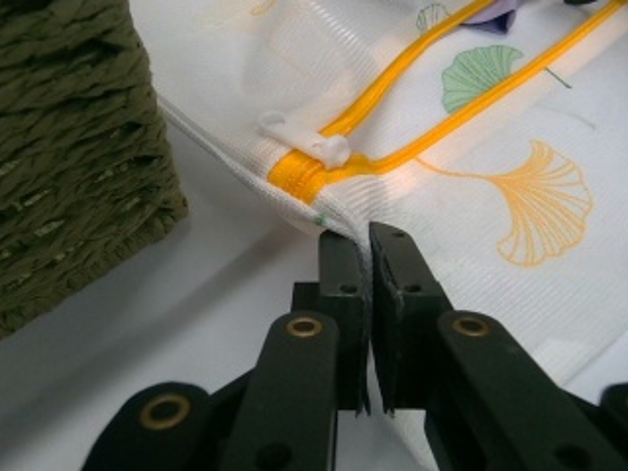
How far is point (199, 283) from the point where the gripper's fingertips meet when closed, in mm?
43

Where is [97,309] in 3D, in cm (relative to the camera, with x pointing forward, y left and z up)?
(11.2, 5.7, -1.9)

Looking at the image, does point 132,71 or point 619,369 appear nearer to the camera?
point 132,71

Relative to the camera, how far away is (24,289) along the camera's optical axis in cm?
9.7

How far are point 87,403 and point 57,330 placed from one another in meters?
0.020

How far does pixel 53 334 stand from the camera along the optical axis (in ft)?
0.353

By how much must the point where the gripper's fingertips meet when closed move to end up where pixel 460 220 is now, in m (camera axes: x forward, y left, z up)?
(0.005, -0.031, 0.012)

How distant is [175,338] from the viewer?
0.366ft

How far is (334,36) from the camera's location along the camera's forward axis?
159mm

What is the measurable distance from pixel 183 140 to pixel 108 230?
4.3cm

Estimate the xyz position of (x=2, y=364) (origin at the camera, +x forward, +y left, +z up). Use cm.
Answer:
(10.3, 7.6, -3.1)

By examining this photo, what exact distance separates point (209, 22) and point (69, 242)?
10.5cm

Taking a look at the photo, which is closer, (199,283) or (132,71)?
(132,71)

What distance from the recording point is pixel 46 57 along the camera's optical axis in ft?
0.214

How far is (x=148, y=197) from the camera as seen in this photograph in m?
0.105

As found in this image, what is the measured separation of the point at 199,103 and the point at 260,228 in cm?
4.6

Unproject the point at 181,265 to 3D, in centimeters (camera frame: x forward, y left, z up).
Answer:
(12.1, 3.7, -0.9)

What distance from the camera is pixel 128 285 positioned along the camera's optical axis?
116 mm

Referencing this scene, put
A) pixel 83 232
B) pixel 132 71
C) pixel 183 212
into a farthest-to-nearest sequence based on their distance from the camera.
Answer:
pixel 183 212
pixel 83 232
pixel 132 71

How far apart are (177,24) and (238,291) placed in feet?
0.354

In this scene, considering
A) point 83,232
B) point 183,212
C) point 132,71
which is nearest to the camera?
point 132,71

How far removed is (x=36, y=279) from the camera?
9.8cm

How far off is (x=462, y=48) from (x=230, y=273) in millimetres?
130

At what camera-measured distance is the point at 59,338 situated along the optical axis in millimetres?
107

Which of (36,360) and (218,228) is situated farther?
(218,228)

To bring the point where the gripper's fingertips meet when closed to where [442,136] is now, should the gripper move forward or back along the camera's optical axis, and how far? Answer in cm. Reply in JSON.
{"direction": "forward", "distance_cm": 2.7}

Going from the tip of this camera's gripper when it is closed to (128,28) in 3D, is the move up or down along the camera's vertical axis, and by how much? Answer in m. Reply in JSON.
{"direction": "up", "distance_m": 0.042}
